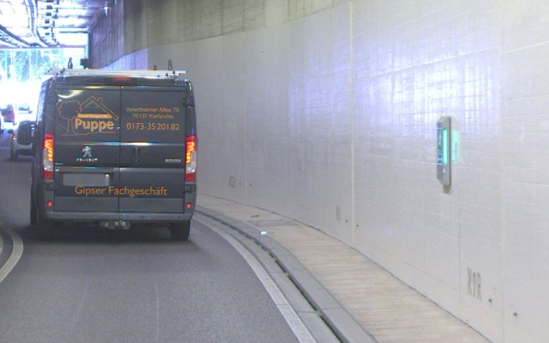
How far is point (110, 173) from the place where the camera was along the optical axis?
77.5 feet

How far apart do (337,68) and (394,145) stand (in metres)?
5.58

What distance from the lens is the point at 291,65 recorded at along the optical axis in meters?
30.4

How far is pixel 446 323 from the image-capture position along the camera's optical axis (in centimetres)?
1542

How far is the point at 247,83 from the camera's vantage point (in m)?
34.3

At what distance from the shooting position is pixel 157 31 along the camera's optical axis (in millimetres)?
44813

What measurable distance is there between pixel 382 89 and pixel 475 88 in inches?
252

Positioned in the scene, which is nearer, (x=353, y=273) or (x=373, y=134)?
(x=353, y=273)

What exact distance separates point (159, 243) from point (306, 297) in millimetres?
6925

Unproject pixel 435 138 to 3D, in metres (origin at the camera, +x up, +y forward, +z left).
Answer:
(0.31, 17.57, -1.48)

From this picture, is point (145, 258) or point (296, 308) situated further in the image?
point (145, 258)

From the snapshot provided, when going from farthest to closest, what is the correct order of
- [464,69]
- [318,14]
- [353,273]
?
[318,14] → [353,273] → [464,69]

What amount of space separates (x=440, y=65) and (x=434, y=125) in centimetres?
65

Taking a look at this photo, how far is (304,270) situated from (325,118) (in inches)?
268

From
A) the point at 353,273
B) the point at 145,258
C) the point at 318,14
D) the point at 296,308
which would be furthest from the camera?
the point at 318,14

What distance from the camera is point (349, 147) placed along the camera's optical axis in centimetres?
2513

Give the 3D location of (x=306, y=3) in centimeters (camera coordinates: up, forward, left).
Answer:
(256, 2920, -48)

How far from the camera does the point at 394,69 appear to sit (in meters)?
20.6

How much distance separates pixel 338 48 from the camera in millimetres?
26097

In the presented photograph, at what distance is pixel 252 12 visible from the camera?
33.9m

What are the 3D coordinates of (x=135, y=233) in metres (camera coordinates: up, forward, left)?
(-0.76, 23.60, 1.73)

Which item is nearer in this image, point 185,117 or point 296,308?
point 296,308

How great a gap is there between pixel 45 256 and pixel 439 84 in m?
6.89
